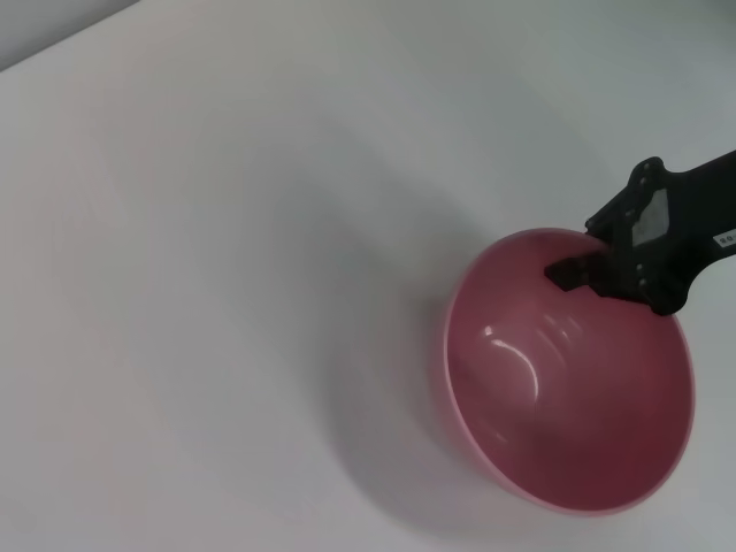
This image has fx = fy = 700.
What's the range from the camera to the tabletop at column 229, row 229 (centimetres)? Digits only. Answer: 43.6
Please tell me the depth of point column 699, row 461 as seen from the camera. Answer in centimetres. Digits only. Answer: 47.7
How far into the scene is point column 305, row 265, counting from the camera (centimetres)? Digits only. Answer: 44.2
